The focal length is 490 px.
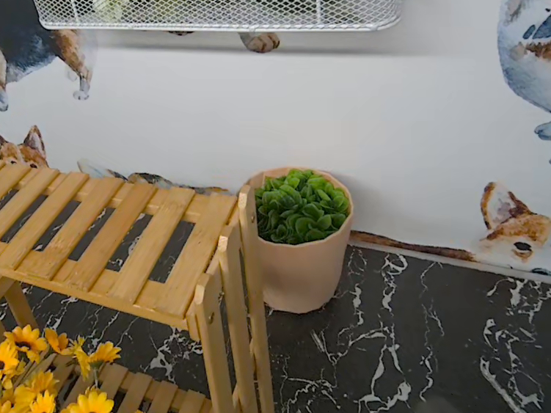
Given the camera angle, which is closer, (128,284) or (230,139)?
(128,284)

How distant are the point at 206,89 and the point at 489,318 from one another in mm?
418

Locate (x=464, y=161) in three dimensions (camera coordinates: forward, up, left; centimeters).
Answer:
(63.7, 5.4, -21.2)

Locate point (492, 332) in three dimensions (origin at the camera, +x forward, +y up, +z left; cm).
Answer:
(61.4, -12.1, -22.3)

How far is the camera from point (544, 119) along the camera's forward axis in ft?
1.926

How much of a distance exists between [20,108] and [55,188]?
51.1 cm

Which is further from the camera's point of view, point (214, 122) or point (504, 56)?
point (214, 122)

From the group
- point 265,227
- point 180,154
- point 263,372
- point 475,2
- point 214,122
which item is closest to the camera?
point 263,372

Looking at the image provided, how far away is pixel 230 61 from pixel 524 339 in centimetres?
43.7

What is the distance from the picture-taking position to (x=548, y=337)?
608mm

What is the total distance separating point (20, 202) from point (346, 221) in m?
0.341

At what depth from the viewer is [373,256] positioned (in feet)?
2.290

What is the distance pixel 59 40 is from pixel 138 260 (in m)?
0.512

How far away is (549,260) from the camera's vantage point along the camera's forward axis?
683mm

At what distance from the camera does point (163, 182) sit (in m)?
0.790

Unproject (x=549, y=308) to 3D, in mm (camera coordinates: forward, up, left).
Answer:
(635, -98, -288)

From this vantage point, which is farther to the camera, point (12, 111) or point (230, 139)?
point (12, 111)

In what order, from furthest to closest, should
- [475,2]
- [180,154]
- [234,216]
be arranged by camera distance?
1. [180,154]
2. [475,2]
3. [234,216]

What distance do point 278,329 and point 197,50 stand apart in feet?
1.124

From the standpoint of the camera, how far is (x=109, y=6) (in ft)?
1.572

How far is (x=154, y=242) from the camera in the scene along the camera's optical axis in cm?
32.1

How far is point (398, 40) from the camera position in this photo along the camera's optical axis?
56.9 cm

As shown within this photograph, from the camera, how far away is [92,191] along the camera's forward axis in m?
0.368
